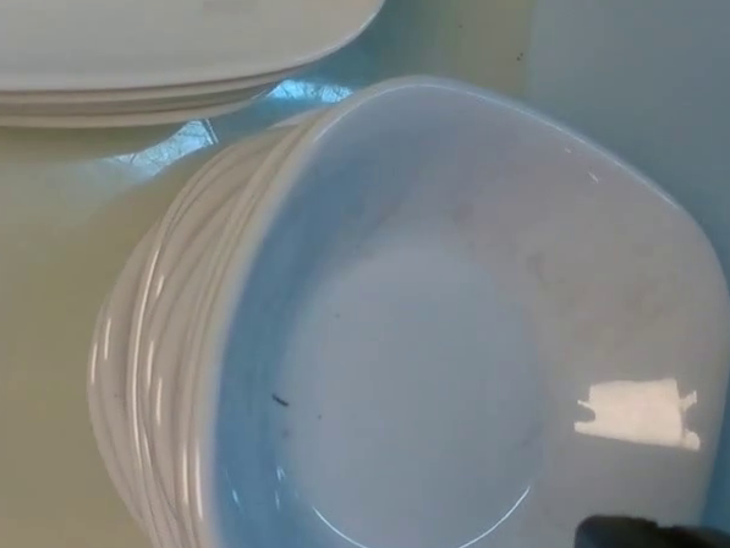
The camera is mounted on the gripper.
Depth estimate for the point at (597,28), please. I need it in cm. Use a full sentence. In camera coordinates, the point at (597,28) has a depth of 33.2 cm.
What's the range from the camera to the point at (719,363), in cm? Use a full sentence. The z-distance from the camera to the point at (719,363) is 27.0 cm.
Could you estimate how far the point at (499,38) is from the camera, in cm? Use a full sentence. The distance between the lens and the point at (499,38) is 33.8 cm.
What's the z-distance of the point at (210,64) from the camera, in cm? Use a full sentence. The depth of the point at (210,64) is 24.8 cm.
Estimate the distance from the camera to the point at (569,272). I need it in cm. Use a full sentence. The point at (569,272) has a depth from the camera of 26.0 cm.
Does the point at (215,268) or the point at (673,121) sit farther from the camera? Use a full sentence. Of the point at (215,268) and the point at (673,121), the camera is farther from the point at (673,121).
